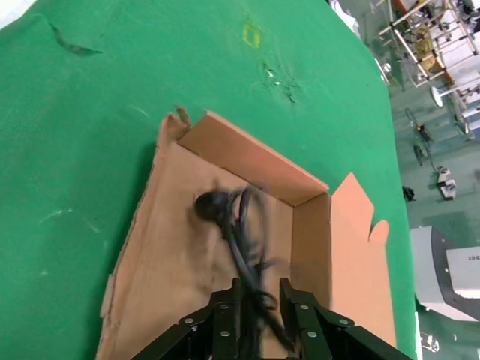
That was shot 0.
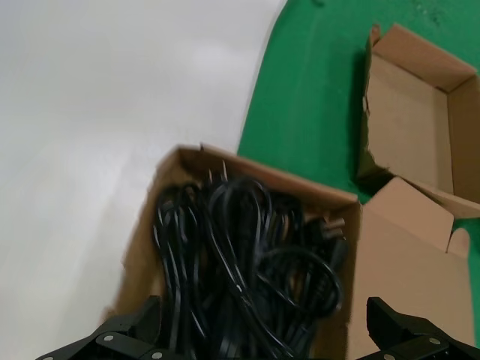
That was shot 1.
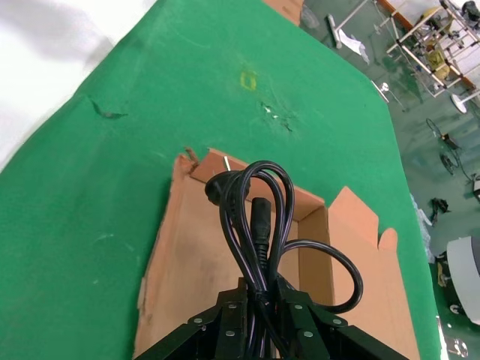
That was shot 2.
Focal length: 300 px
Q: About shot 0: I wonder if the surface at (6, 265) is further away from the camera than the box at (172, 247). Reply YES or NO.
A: NO
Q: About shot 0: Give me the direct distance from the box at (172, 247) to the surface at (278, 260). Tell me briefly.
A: Close to 12.9 centimeters.
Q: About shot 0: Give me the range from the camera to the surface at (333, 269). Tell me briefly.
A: It's 31.1 centimeters away.
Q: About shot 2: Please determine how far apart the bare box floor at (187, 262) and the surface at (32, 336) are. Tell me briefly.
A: I'd say 13.9 centimeters.
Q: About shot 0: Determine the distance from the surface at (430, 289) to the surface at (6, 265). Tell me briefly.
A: Estimated: 225.9 centimeters.
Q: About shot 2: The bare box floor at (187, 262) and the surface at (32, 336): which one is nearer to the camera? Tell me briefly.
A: The surface at (32, 336), I think.
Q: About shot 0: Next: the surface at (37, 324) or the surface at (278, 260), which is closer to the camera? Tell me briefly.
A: The surface at (37, 324), I think.
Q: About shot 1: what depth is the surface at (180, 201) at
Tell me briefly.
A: It's 28.4 centimeters away.
